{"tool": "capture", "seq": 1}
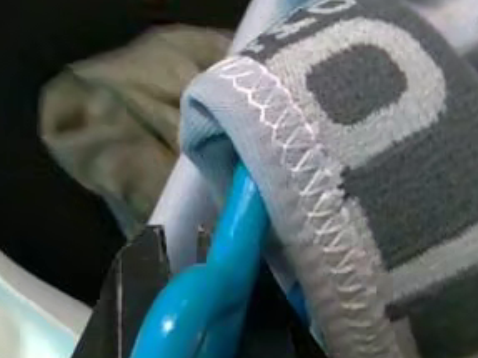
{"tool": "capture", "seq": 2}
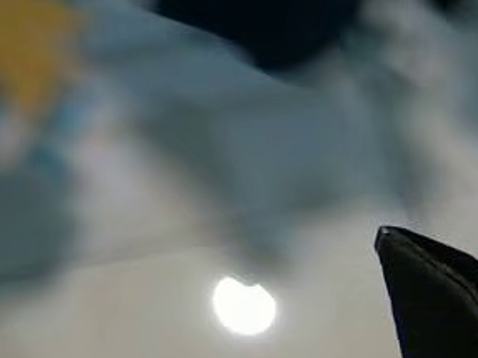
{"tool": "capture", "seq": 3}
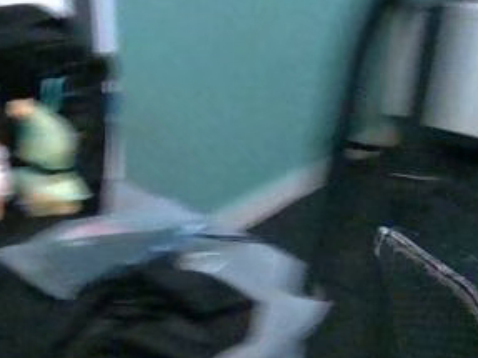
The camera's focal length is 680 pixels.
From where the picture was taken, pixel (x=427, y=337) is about 0.10 meters away.
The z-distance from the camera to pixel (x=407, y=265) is 0.11 meters.
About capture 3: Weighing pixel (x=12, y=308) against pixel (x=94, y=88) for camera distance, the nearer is pixel (x=12, y=308).
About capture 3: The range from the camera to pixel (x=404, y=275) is 0.11 meters.
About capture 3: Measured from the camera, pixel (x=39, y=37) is 0.89 meters away.
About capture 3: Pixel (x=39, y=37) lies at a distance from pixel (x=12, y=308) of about 0.37 meters.
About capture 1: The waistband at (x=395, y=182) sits 0.09 meters from the camera.
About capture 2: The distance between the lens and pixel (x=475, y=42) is 0.90 meters.
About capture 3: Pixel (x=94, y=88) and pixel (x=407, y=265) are 0.92 meters apart.
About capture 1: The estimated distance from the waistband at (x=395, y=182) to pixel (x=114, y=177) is 0.91 meters.
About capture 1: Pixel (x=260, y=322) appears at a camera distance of 0.08 meters.
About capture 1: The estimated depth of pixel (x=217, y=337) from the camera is 0.07 meters.
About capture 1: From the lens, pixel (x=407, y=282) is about 0.09 meters away.
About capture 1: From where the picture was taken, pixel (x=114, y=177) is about 0.98 meters away.
